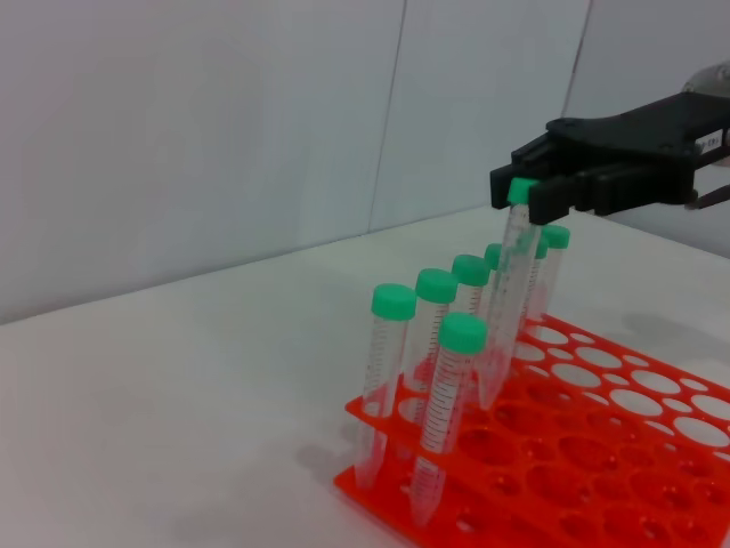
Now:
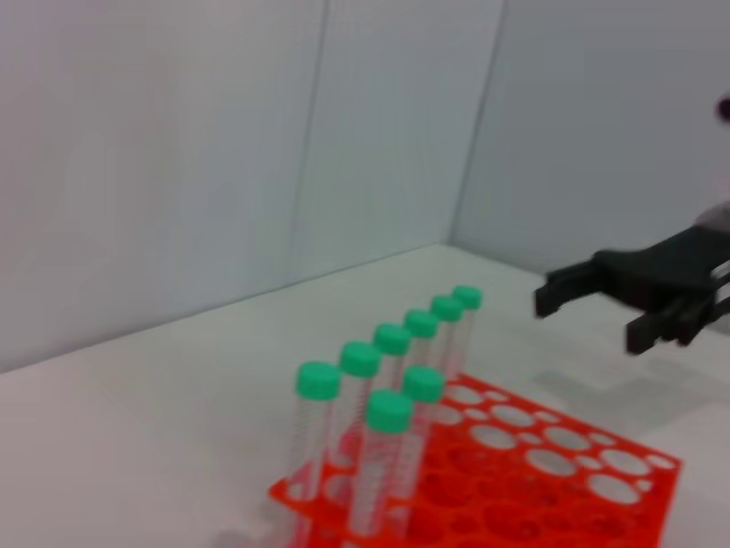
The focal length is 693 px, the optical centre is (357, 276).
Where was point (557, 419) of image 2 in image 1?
[646, 363]
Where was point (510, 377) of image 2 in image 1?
[601, 326]
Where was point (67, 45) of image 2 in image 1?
out of view
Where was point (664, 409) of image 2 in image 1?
out of view
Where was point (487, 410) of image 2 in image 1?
[572, 351]
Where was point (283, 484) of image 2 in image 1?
[360, 401]
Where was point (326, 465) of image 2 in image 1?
[402, 388]
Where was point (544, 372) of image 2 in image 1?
[639, 323]
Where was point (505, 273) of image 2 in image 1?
[604, 225]
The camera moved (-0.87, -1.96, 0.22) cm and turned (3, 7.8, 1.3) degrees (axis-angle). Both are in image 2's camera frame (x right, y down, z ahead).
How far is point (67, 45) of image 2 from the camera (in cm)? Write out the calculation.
Same point in image 1: out of view, so can't triangulate
Depth by eye ≈ 45.8 cm
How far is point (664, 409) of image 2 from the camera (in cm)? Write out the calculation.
Same point in image 1: out of view, so can't triangulate
Depth by eye ≈ 63.6 cm
